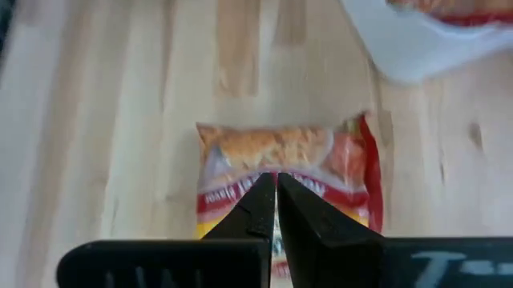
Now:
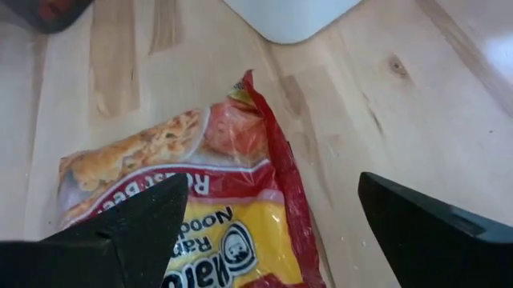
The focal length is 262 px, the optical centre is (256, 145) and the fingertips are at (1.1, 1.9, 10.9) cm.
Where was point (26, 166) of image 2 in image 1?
[159, 115]
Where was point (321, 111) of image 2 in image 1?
[403, 150]
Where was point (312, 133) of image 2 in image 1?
[391, 164]
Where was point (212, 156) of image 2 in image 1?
[330, 174]
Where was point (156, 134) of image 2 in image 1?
[288, 141]
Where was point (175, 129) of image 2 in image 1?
[302, 141]
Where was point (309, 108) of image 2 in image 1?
[394, 144]
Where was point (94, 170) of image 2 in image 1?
[239, 153]
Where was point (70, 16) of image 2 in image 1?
out of view
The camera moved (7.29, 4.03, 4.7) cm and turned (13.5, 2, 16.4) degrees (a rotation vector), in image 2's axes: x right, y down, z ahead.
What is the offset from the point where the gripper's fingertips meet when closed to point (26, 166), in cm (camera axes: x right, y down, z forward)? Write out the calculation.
In image 1: (159, 115)
Lens distortion: small
Corrected for the turn = (159, 115) rotated by (-13.5, -2, -16.4) degrees = (151, 207)
Disparity in x = 151 - 26 = 125 px
Pixels from centre = 151 - 256 = -105 px
Depth = (focal length * move right - pixels from centre * move ahead) / disparity = (262 * 7.29 - (-105) * 4.7) / 125 = (1909.98 - (-493.5)) / 125 = 2403.48 / 125 = 19.2 cm
Right of the camera: about -17.1 cm
Down from the camera: about 1.5 cm
Offset = (right, down, depth) - fingertips = (-17.1, 1.5, 19.2) - (1.1, 1.9, 10.9) = (-18.2, -0.4, 8.3) cm
Is that point where the fingertips would close? no
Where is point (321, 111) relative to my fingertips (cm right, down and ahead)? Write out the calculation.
In image 1: (403, 150)
Lens distortion: small
Corrected for the turn = (403, 150) rotated by (-13.5, -2, -16.4) degrees = (397, 171)
Disparity in x = 397 - 321 = 76 px
Pixels from centre = 397 - 256 = 141 px
Depth = (focal length * move right - pixels from centre * move ahead) / disparity = (262 * 7.29 - 141 * 4.7) / 76 = (1909.98 - 662.7) / 76 = 1247.28 / 76 = 16.4 cm
Right of the camera = (x - centre x) * depth / focal length = (321 - 256) * 16.4 / 262 = 4.1 cm
Down from the camera = (y - centre y) * depth / focal length = (111 - 145) * 16.4 / 262 = -2.1 cm
Offset = (right, down, depth) - fingertips = (4.1, -2.1, 16.4) - (1.1, 1.9, 10.9) = (3.0, -4.0, 5.5) cm
Is that point where the fingertips would close? no
